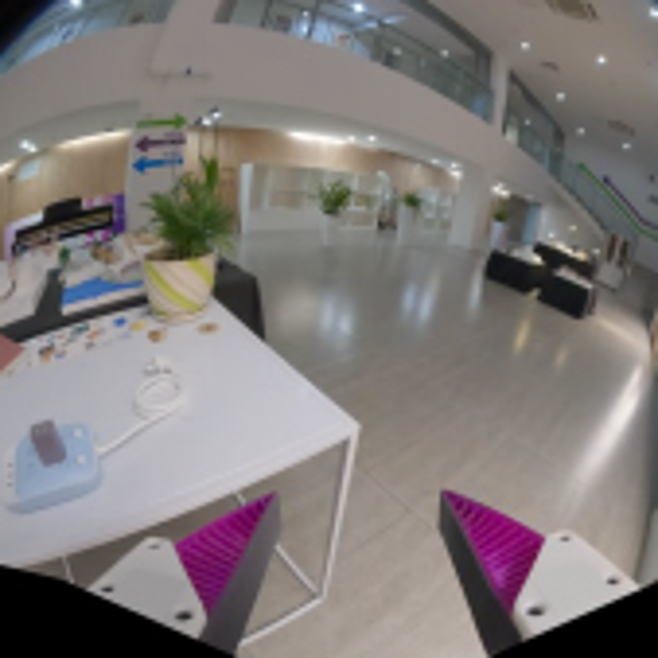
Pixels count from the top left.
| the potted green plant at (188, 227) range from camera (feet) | 2.1 |
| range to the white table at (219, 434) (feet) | 1.4 |
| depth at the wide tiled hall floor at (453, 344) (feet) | 8.7 |
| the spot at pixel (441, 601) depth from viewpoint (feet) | 2.7 |
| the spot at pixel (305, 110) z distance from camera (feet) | 12.3 |
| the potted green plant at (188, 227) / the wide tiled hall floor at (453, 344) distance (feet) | 7.9 |
